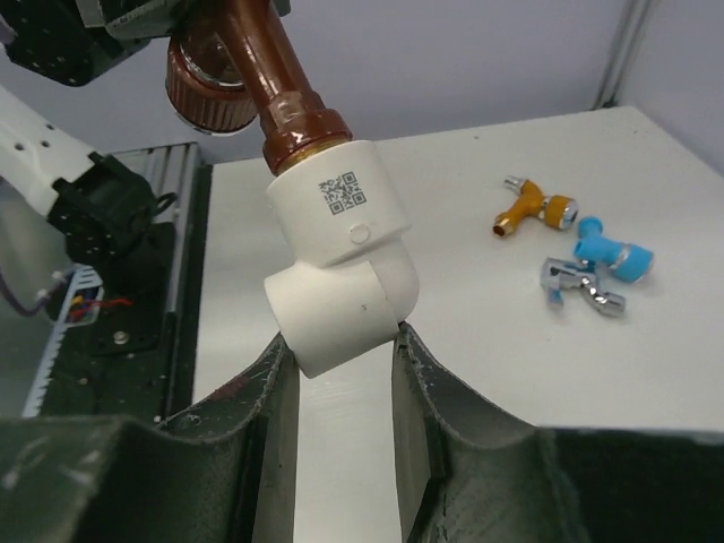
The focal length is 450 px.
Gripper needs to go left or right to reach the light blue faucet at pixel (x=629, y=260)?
right
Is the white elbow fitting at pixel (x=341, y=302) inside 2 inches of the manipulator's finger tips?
Yes.
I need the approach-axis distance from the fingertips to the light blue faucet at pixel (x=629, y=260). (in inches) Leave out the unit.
8.9
